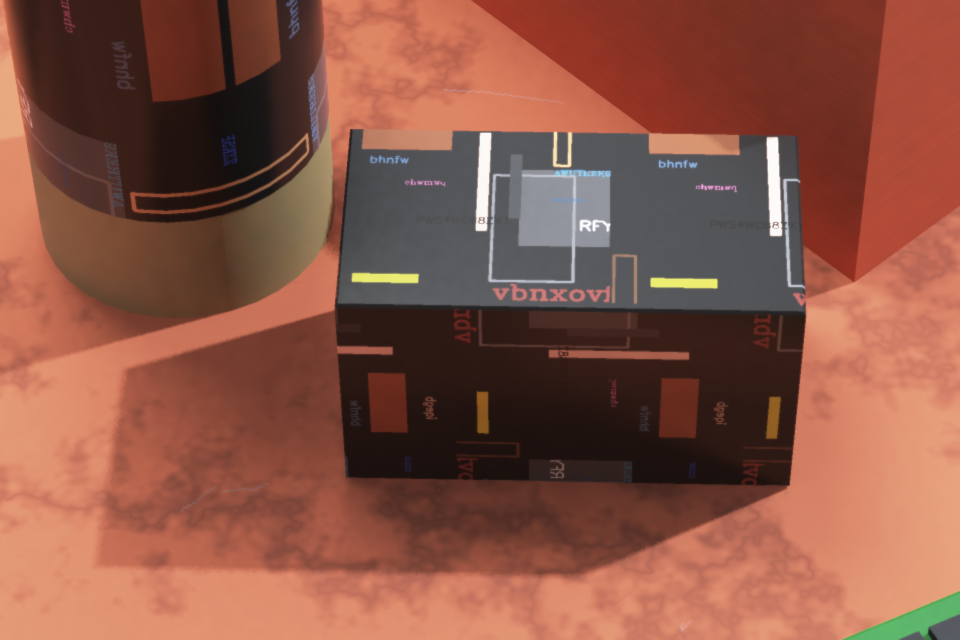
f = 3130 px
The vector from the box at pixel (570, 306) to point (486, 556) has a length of 7.9 cm.
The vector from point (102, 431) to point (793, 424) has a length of 19.4 cm.
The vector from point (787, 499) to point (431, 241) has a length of 12.4 cm.
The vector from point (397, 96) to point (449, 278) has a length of 16.1 cm.
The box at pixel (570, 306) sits 81.1 cm from the camera.
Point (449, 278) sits 81.8 cm from the camera.
